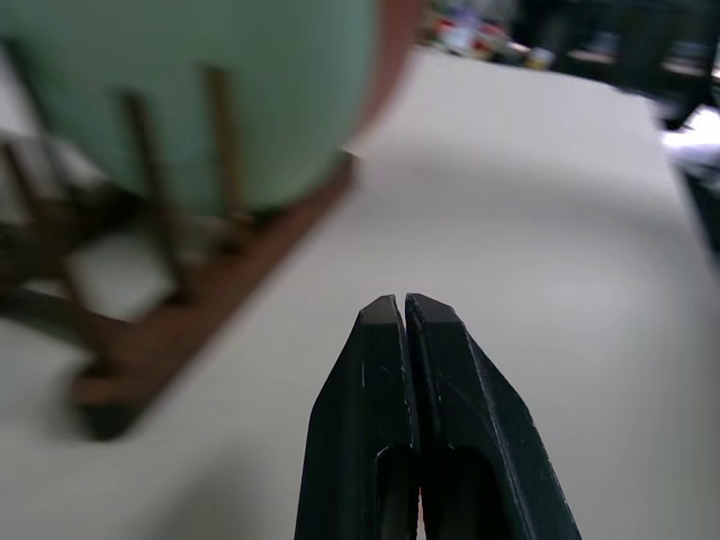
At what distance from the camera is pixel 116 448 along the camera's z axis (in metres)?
0.144

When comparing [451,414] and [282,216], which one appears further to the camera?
[282,216]

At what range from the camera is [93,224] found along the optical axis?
0.753 ft

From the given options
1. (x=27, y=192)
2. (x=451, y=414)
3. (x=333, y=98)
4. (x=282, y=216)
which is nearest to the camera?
(x=451, y=414)

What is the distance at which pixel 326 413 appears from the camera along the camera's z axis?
0.215 feet

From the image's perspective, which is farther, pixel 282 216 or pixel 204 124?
pixel 282 216

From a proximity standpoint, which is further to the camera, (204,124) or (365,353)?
(204,124)

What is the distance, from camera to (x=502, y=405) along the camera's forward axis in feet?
0.217

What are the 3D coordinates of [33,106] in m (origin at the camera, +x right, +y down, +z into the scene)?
(-0.146, -0.074, 0.195)

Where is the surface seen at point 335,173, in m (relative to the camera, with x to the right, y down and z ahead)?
(-0.015, -0.060, 0.269)

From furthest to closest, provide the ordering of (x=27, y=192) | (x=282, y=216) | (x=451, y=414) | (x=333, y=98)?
1. (x=282, y=216)
2. (x=333, y=98)
3. (x=27, y=192)
4. (x=451, y=414)

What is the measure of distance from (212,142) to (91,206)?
0.314 ft

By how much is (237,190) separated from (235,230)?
0.019m

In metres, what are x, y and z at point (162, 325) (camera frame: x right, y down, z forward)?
(-0.074, 0.020, 0.165)

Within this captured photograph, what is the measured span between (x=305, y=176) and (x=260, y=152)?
2.8 cm

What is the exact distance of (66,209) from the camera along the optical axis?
0.730 feet

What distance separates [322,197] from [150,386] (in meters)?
0.140

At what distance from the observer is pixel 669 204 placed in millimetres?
308

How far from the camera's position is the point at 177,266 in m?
0.170

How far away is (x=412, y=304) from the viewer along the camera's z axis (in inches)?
3.52

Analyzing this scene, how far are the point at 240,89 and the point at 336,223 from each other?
0.109m

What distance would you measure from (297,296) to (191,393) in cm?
6.6

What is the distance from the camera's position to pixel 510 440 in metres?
0.061
